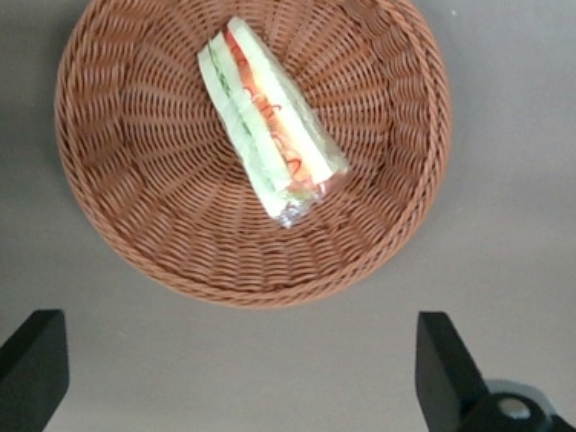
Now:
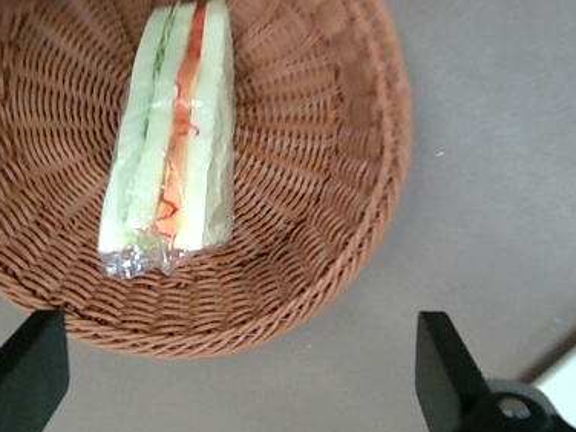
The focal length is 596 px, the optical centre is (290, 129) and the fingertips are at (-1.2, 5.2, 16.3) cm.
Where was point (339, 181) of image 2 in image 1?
[396, 80]
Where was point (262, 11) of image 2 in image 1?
[265, 5]
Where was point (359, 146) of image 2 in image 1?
[391, 46]
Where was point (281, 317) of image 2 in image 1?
[421, 197]
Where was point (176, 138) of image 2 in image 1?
[269, 119]
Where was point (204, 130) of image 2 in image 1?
[282, 103]
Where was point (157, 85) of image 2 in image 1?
[233, 97]
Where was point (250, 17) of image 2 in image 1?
[261, 15]
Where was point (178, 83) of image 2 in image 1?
[246, 87]
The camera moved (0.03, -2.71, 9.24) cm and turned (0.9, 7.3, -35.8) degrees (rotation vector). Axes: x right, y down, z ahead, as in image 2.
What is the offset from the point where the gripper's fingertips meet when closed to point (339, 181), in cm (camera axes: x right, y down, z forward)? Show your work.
Same point in image 1: (396, 80)
Lens distortion: small
With the camera's turn undone = (396, 80) rotated by (-0.9, -7.3, 35.8) degrees = (329, 137)
Disparity in y = 137 - 181 = -44 px
Pixels from centre = 137 - 129 = 8 px
Depth = (focal length * move down - pixels from centre * move ahead) / disparity = (596 * (-2.71) - 8 * 9.24) / (-44) = (-1615.16 - 73.92) / (-44) = -1689.08 / (-44) = 38.4 cm
Right of the camera = (x - centre x) * depth / focal length = (339 - 290) * 38.4 / 596 = 3.2 cm
Down from the camera = (y - centre y) * depth / focal length = (181 - 129) * 38.4 / 596 = 3.4 cm
From the fingertips = (right, down, depth) - fingertips = (3.2, 3.4, 38.4) - (-1.2, 5.2, 16.3) = (4.4, -1.8, 22.1) cm
Would closing now pinch that exact spot? no
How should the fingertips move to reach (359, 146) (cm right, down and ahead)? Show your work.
Same point in image 1: (391, 46)
Lens distortion: small
With the camera's turn undone = (391, 46) rotated by (-0.9, -7.3, 35.8) degrees = (345, 107)
Disparity in y = 107 - 146 = -39 px
Pixels from centre = 107 - 129 = -22 px
Depth = (focal length * move down - pixels from centre * move ahead) / disparity = (596 * (-2.71) - (-22) * 9.24) / (-39) = (-1615.16 - (-203.28)) / (-39) = -1411.88 / (-39) = 36.2 cm
Right of the camera = (x - centre x) * depth / focal length = (359 - 290) * 36.2 / 596 = 4.2 cm
Down from the camera = (y - centre y) * depth / focal length = (146 - 129) * 36.2 / 596 = 1.0 cm
From the fingertips = (right, down, depth) - fingertips = (4.2, 1.0, 36.2) - (-1.2, 5.2, 16.3) = (5.4, -4.2, 19.9) cm
Would closing now pinch that exact spot? no
